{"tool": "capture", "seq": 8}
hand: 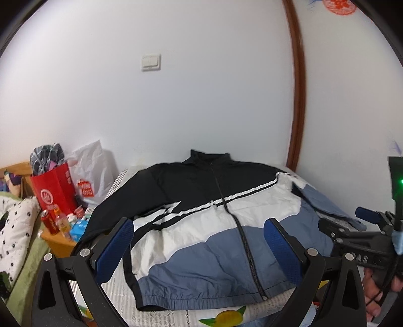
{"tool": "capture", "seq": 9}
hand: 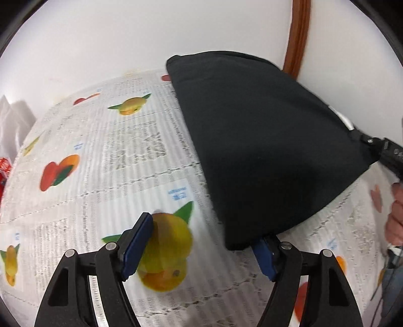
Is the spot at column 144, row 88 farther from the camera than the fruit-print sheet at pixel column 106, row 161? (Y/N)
Y
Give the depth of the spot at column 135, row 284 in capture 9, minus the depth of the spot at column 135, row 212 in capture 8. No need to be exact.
-302mm
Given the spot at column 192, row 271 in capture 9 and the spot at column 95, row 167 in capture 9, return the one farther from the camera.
the spot at column 95, row 167 in capture 9
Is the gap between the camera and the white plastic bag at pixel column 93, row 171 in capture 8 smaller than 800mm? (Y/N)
Y
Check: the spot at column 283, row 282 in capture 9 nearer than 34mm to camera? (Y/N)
N
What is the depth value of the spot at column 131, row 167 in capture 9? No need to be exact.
162mm
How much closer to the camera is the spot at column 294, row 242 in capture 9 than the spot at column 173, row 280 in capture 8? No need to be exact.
120mm
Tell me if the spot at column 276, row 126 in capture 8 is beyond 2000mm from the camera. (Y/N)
N
